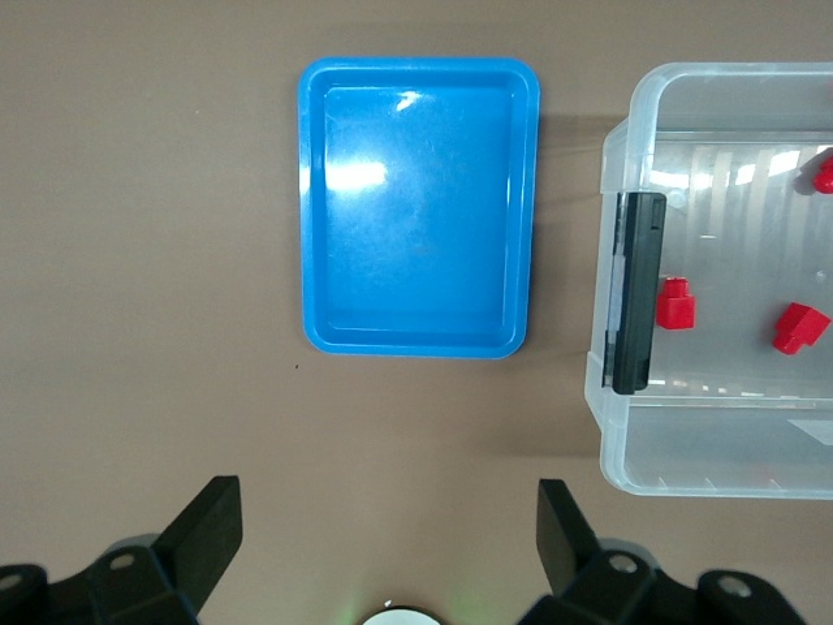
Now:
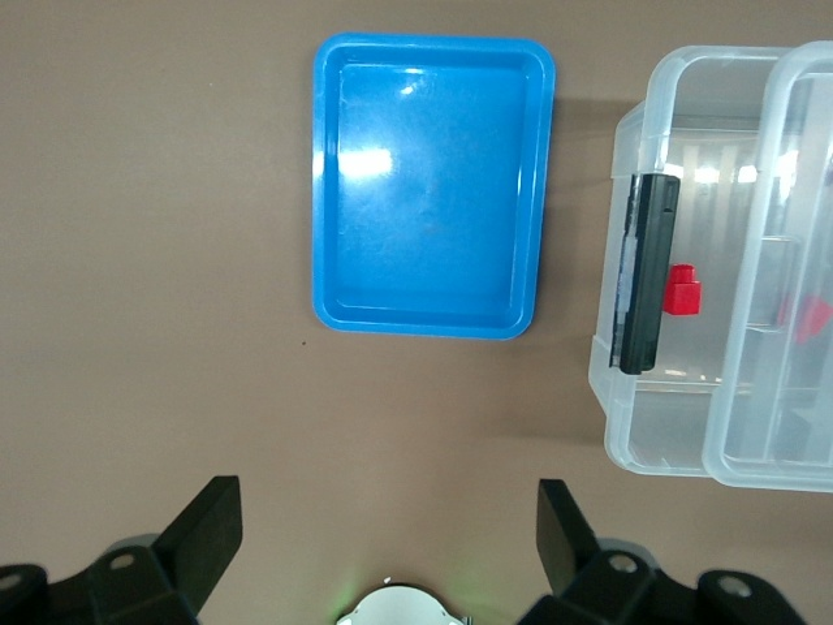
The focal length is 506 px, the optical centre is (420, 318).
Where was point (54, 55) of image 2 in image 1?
[41, 88]
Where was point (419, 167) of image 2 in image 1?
[407, 187]
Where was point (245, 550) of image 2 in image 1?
[244, 575]
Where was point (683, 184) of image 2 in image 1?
[672, 198]
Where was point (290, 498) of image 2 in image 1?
[288, 522]
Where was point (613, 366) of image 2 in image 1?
[606, 386]
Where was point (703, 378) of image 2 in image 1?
[702, 391]
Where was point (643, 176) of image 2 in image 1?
[629, 194]
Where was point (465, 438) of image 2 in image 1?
[462, 458]
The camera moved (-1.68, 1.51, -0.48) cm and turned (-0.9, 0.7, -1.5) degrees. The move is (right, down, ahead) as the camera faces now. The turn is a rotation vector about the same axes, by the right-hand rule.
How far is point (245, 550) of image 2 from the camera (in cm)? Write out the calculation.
Match in image 1: (244, 575)
Lens distortion: small
Without the rotation = (244, 575) rotated by (0.9, -0.7, 1.5) degrees = (232, 561)
Shift in x = 232 - 245 = -13 px
Pixels from centre = 232 - 420 = -188 px
Depth = (focal length * move right - pixels from centre * move ahead) / shift = (506 * (-1.68) - (-188) * (-0.48)) / (-13) = (-850.08 - 90.24) / (-13) = -940.32 / (-13) = 72.3 cm
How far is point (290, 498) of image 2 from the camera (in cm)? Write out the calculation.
Match in image 1: (288, 522)
Lens distortion: small
Without the rotation = (288, 522) rotated by (0.9, -0.7, 1.5) degrees = (277, 510)
Shift in x = 277 - 290 = -13 px
Pixels from centre = 277 - 420 = -143 px
Depth = (focal length * move right - pixels from centre * move ahead) / shift = (506 * (-1.68) - (-143) * (-0.48)) / (-13) = (-850.08 - 68.64) / (-13) = -918.72 / (-13) = 70.7 cm
